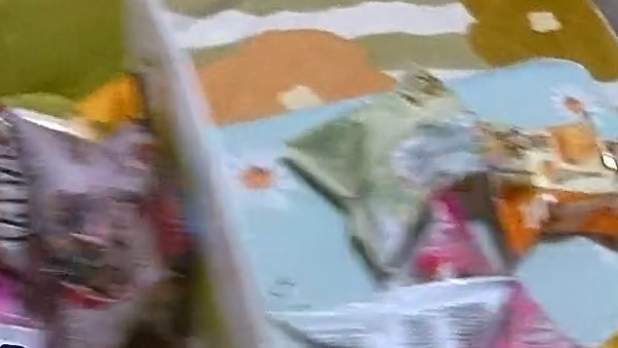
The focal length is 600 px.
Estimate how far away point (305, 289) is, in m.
0.368
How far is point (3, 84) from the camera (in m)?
0.357
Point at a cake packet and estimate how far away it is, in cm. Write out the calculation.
Position in the image: (381, 159)
Endpoints: (342, 208), (465, 110)
Apparent span = √((465 − 342)² + (208 − 110)²) = 157 px
Physical span ≈ 9.9 cm
Distance from the camera = focal length × physical span ÷ apparent span = 600 × 9.9 ÷ 157 = 37.8 cm
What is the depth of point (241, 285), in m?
0.234
